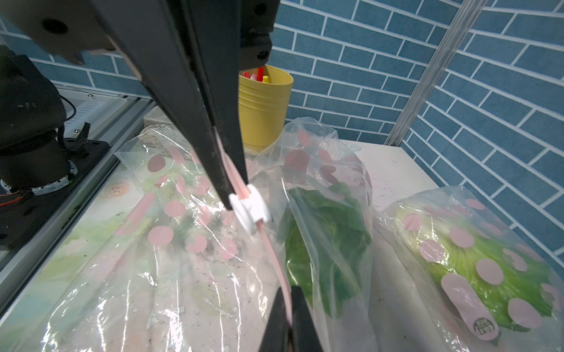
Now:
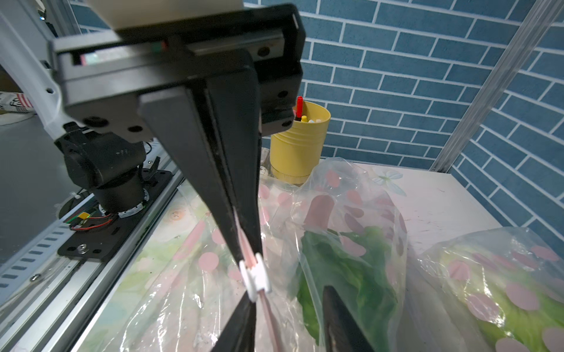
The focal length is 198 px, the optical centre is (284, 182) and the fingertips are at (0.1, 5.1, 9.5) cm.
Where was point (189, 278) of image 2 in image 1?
[137, 256]
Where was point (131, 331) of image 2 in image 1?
[57, 321]
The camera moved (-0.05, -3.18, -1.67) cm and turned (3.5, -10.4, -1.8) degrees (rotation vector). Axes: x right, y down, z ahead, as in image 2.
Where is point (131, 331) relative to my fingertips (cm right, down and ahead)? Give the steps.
Same point in image 1: (57, 321)
Lens distortion: small, but non-square pixels can throw off triangulation
Depth by eye: about 23.1 cm
Right of the camera: about -18.0 cm
Down from the camera: about 16.2 cm
Offset = (right, down, depth) - fingertips = (-18.0, 16.2, 23.1) - (0.1, 5.1, 9.5) = (-18.1, 11.1, 13.6) cm
Between the fingers? no
